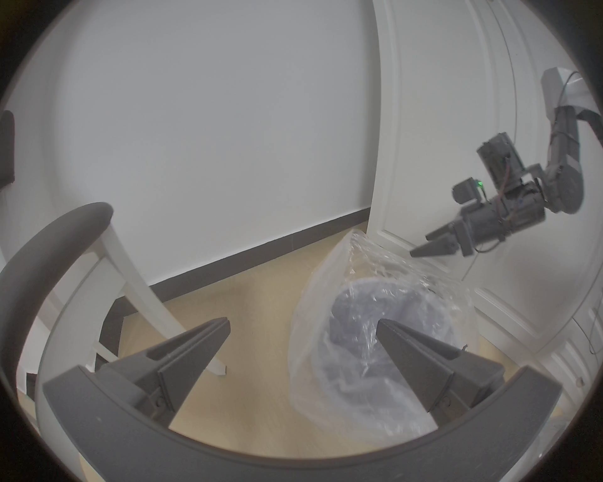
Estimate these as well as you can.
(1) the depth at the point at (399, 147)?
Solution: approximately 15.9 in
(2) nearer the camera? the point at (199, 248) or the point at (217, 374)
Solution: the point at (217, 374)
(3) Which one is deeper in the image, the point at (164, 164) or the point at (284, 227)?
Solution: the point at (284, 227)
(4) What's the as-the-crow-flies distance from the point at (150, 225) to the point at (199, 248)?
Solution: approximately 7.0 in
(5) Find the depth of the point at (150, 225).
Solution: approximately 14.9 in
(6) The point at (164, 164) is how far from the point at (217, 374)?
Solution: approximately 22.5 in
